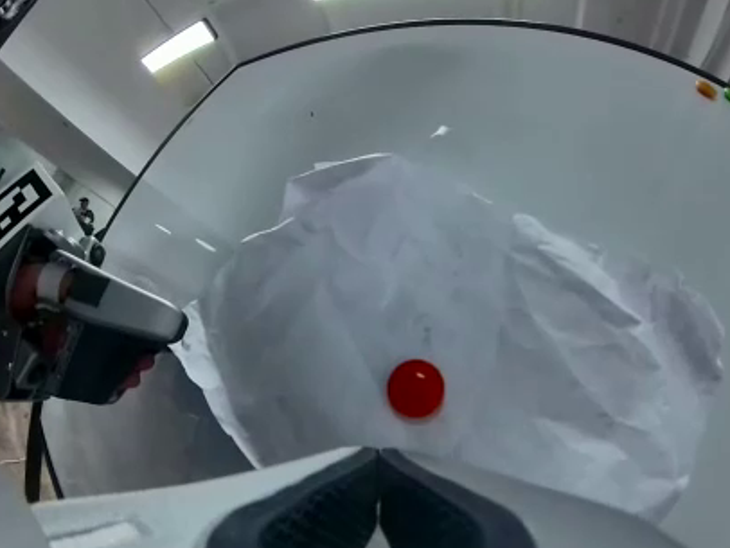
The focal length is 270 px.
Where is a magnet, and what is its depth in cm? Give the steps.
Position in the image: (416, 390)
Edges: (416, 360), (416, 419)
Size in pixels = 419 - 360 = 59 px
Physical size ~ 3.1 cm
Depth = focal length * physical size / size in pixels = 270 * 3.1 / 59 = 14.2 cm
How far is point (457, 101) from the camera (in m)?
0.213
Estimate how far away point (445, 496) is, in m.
0.072
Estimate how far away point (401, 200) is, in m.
0.176
